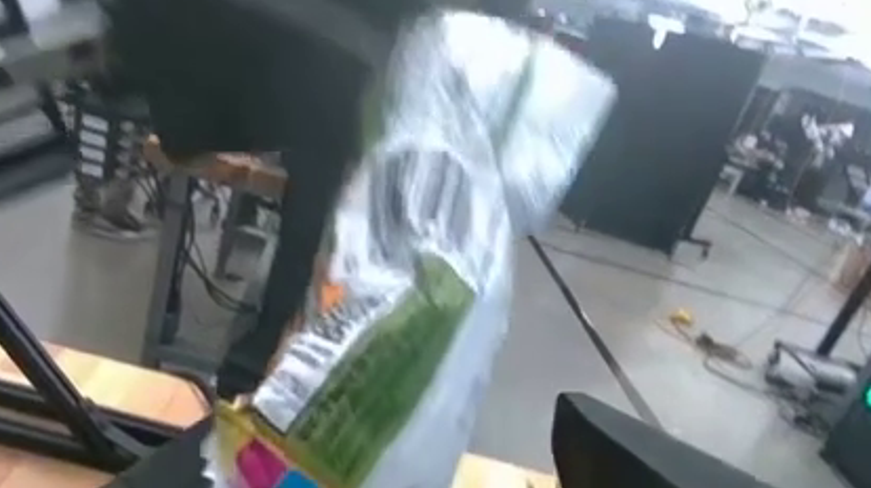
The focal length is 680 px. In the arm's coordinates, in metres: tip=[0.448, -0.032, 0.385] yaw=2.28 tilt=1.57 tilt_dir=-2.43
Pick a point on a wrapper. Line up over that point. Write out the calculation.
Wrapper: pixel (335, 451)
Spot straight below the gripper: (415, 439)
Offset right in the image ≈ -0.015 m
Offset up in the image ≈ -0.025 m
Image right, in the arm's axes = (cos(yaw), sin(yaw)) = (cos(2.28), sin(2.28)) = (-0.651, 0.759)
Image up, in the arm's axes = (-sin(yaw), cos(yaw)) = (-0.759, -0.651)
Move = offset right × image right + offset up × image up = -0.015 × (-0.651, 0.759) + (-0.025) × (-0.759, -0.651) = (0.029, 0.005) m
New position = tip + move = (0.448, -0.032) + (0.029, 0.005) = (0.477, -0.027) m
Distance to move = √(0.029² + 0.005²) = 0.029 m
Already lined up (within 0.02 m)? 0.029 ≥ 0.02, so no
